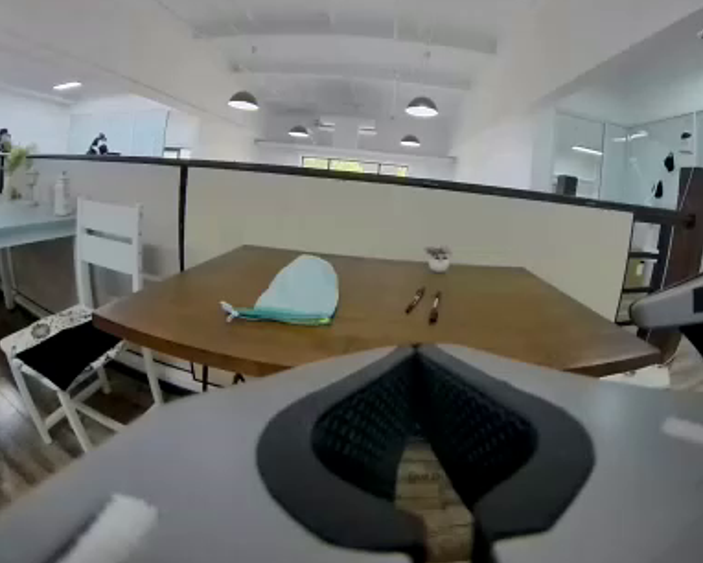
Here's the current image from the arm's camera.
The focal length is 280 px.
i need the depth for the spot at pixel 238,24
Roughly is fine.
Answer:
~314 centimeters
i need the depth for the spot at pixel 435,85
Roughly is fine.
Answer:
~414 centimeters
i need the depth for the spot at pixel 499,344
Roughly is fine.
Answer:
~43 centimeters
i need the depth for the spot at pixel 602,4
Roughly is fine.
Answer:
~88 centimeters
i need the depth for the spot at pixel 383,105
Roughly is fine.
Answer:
~494 centimeters
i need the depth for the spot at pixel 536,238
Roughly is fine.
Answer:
~85 centimeters
